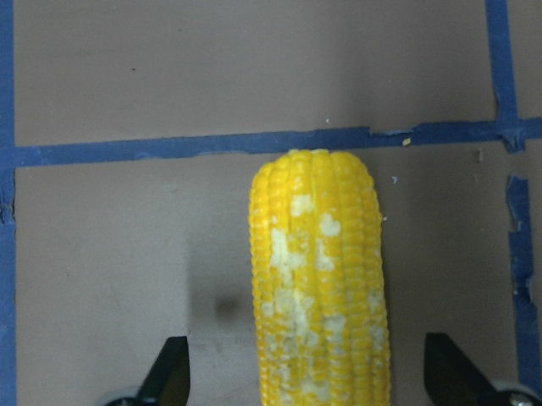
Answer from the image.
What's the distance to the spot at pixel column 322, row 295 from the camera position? 13.3 cm.
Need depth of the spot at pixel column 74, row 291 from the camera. 18.7 cm.
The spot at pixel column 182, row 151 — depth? 18.6 cm.
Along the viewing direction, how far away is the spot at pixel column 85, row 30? 19.2 cm.
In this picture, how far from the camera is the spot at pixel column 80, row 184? 18.8 cm.
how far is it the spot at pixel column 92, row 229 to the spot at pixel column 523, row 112 20.7 cm.
